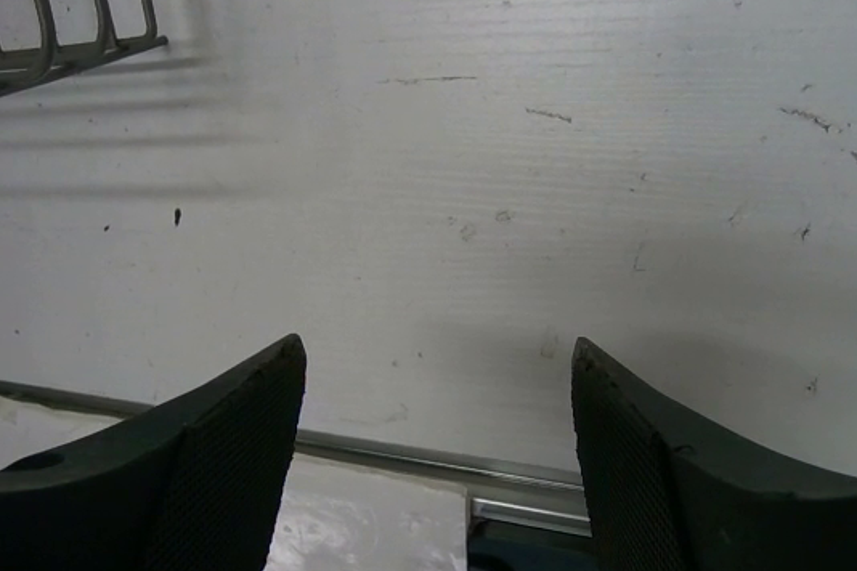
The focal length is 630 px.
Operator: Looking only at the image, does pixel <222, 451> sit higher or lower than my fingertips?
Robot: Lower
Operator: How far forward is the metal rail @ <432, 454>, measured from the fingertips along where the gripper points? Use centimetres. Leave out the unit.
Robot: 3.4
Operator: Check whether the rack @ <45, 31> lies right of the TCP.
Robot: No
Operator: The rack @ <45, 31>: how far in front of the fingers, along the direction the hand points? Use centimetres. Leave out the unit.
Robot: 16.3
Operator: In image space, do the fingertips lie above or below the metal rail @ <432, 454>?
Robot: Above
